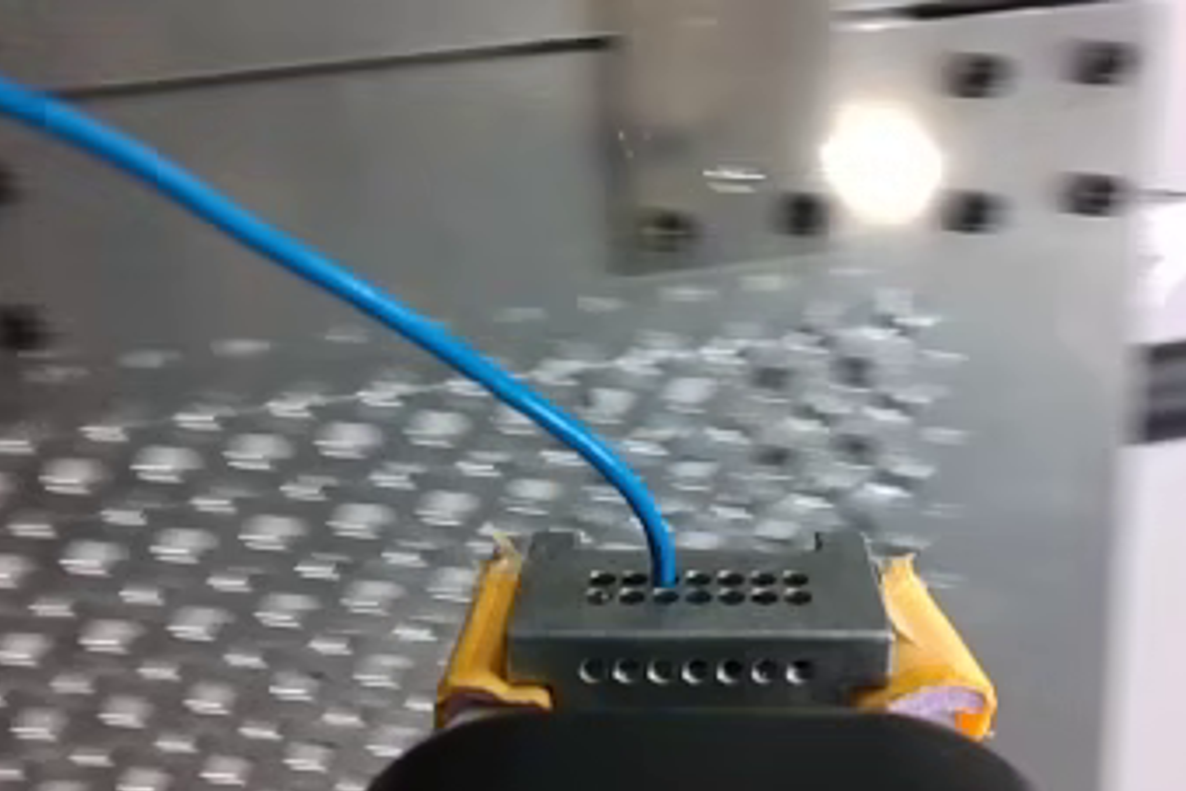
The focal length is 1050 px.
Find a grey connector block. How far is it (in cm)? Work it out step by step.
Pixel: (764, 635)
Opposite edges: (512, 619), (886, 619)
Apparent size = 886 - 512 = 374 px
Actual size ~ 3.9 cm
Depth = focal length * actual size / apparent size = 1050 * 3.9 / 374 = 10.9 cm
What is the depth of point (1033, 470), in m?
0.272
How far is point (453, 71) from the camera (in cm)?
22.7
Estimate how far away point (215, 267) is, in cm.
23.2
